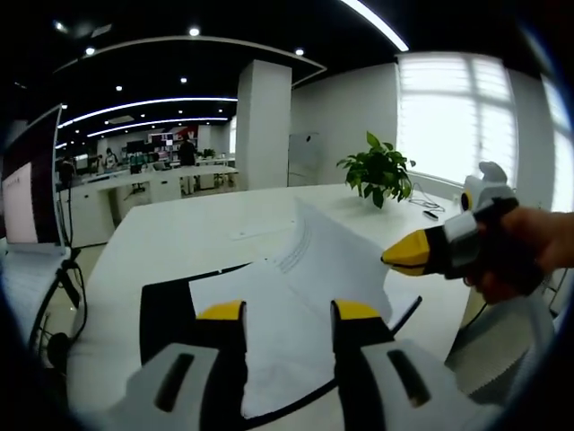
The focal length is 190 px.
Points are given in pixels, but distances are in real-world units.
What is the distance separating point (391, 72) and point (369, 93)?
541 mm

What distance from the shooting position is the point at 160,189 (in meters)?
1.857

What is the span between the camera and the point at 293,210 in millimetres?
818

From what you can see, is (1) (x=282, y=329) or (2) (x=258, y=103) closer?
(1) (x=282, y=329)

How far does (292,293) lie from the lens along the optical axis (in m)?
0.324

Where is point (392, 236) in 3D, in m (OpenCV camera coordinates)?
(0.359, 0.075, 0.584)

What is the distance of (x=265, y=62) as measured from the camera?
2.308 meters

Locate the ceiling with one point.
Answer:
[180, 63]

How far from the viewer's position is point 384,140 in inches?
90.77

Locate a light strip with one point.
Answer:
[377,22]

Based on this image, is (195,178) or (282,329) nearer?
(282,329)

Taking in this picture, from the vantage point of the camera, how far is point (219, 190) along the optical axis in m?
4.345

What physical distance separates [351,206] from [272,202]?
1.299 feet

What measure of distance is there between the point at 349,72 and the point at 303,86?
1279 millimetres

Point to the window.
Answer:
(457, 116)

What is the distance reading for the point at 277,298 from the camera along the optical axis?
1.023ft

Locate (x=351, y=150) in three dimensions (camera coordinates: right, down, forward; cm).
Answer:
(100.0, -104.0, 280.7)

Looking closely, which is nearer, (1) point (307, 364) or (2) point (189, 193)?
(1) point (307, 364)

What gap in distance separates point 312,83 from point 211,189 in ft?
11.575

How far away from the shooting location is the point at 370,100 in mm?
2314
